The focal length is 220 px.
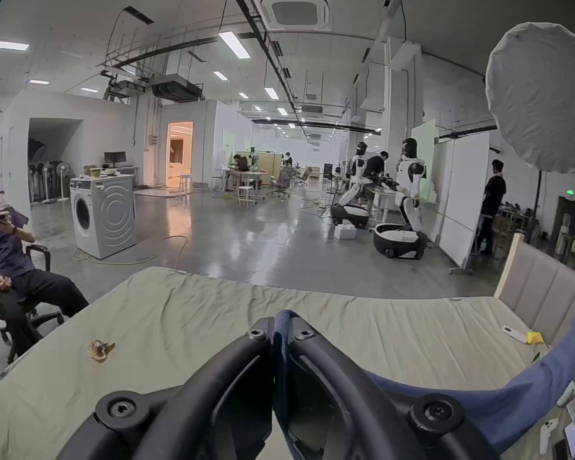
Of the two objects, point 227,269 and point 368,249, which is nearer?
point 227,269

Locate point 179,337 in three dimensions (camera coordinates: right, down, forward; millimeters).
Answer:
(-344, 349, 606)

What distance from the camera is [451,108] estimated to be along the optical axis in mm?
5046

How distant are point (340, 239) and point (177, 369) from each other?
119.90 inches

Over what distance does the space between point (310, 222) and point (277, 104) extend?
17.385ft

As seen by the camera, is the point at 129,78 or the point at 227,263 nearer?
the point at 227,263

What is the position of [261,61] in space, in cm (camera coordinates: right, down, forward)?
(-74.6, -503.3, 529.6)

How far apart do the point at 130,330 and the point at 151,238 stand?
2409 mm

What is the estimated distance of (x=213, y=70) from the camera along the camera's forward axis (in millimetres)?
5843

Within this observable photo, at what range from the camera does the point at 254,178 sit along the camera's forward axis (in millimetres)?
6030

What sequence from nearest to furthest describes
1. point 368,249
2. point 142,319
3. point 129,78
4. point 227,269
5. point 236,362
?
point 236,362, point 142,319, point 227,269, point 368,249, point 129,78

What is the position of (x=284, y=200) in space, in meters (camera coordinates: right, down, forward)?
(-0.086, -0.791, 5.851)

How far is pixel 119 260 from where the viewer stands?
6.124 ft

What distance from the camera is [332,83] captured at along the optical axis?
21.369 ft

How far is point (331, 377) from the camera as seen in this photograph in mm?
62

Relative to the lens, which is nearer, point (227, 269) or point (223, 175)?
point (227, 269)

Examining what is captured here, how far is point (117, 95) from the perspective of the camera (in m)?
4.784

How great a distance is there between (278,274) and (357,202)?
2.724m

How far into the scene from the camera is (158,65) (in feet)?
16.081

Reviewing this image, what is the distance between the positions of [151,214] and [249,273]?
287.6 centimetres

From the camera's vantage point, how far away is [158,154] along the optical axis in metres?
6.366

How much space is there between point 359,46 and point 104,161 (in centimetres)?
831.6

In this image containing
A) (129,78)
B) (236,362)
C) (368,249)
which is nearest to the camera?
(236,362)
